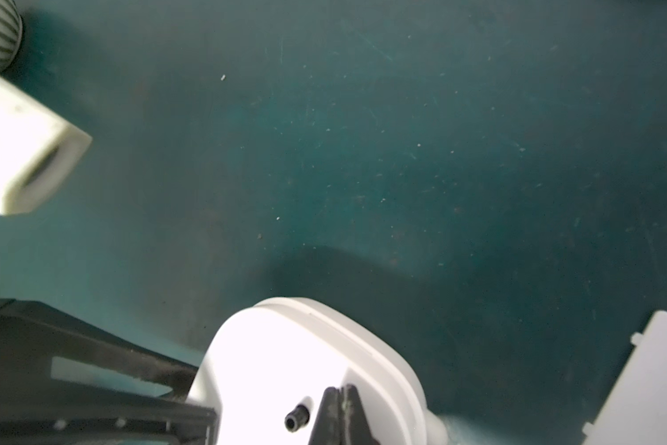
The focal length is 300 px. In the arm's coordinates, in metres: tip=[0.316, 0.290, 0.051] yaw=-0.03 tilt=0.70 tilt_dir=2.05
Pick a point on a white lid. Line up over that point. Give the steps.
White lid: at (650, 419)
Going straight down, the gripper lands at: (369, 371)
Error right in the picture ≈ 0.096 m
Error up in the picture ≈ -0.003 m
Picture right, in the arm's axes = (cos(yaw), sin(yaw)) = (cos(-0.03), sin(-0.03)) = (1.000, -0.030)
Picture up, in the arm's axes = (-sin(yaw), cos(yaw)) = (0.030, 1.000)
Move = error right × picture right + error up × picture up = 0.096 × (1.000, -0.030) + (-0.003) × (0.030, 1.000) = (0.096, -0.006) m
Target = tip + move = (0.316, 0.290) + (0.096, -0.006) = (0.412, 0.284) m
Distance to move = √(0.096² + (-0.006)²) = 0.096 m
Lined up before moving (within 0.02 m)? 0.096 ≥ 0.02, so no
